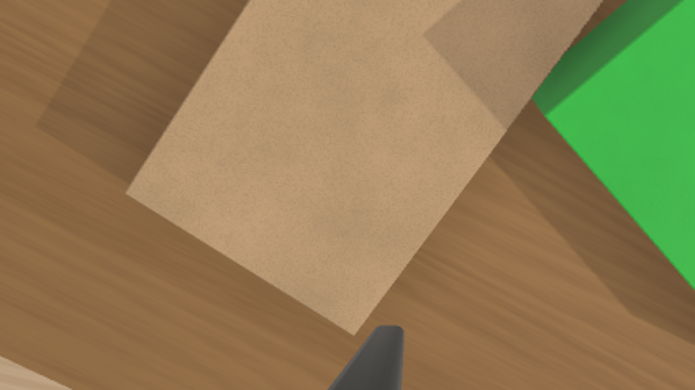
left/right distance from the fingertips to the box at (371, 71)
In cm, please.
Maybe 5.5 cm left.
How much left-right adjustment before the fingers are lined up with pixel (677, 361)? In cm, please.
12.0 cm right or so.
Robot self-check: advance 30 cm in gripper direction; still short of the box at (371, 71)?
no
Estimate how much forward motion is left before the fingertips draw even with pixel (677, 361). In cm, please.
29.6 cm.
